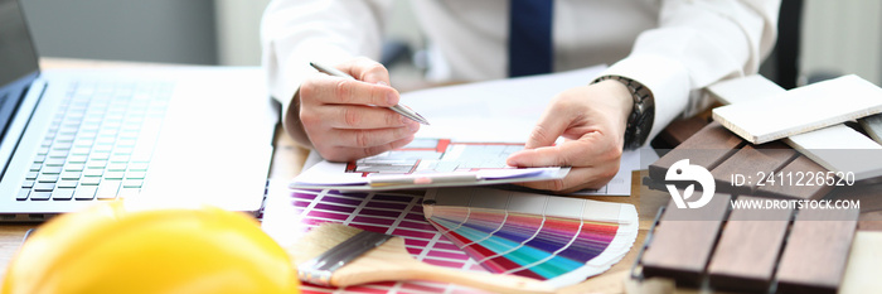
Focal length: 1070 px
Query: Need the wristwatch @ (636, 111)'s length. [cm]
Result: 6.2
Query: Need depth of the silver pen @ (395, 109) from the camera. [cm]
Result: 92.5
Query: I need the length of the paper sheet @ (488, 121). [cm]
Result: 34.4
